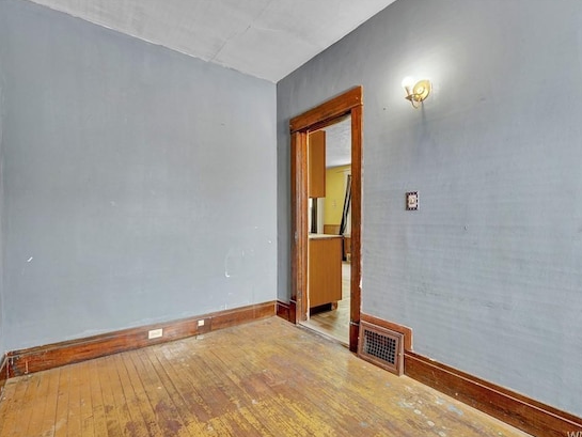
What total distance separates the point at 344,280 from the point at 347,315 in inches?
76.1

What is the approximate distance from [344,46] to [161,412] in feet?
10.7

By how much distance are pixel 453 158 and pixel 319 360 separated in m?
1.89

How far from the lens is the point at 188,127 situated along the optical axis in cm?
304

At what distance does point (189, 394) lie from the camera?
6.60ft

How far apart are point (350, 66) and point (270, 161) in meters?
1.40

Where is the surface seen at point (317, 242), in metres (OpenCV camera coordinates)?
(0.34, 0.30, 3.82)

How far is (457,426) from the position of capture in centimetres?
170

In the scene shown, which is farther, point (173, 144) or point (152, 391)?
point (173, 144)

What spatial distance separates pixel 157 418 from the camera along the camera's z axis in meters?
1.78

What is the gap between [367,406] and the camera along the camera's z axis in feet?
6.20

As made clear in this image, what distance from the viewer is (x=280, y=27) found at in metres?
2.65

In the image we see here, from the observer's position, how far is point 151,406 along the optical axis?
1891mm

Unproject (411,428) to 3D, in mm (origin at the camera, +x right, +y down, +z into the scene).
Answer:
(687, 1198, 1690)

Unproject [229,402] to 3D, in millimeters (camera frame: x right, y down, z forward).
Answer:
(-404, 1198, 1930)

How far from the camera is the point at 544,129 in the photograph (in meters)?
1.65

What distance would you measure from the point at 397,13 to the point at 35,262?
343 cm

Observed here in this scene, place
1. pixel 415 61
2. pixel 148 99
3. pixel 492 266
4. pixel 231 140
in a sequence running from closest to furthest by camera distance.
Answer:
1. pixel 492 266
2. pixel 415 61
3. pixel 148 99
4. pixel 231 140

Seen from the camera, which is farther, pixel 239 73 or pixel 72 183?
pixel 239 73

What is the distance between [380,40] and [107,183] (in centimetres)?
263

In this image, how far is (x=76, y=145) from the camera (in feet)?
8.14

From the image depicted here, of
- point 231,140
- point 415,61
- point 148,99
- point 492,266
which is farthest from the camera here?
point 231,140

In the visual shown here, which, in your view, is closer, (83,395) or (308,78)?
(83,395)
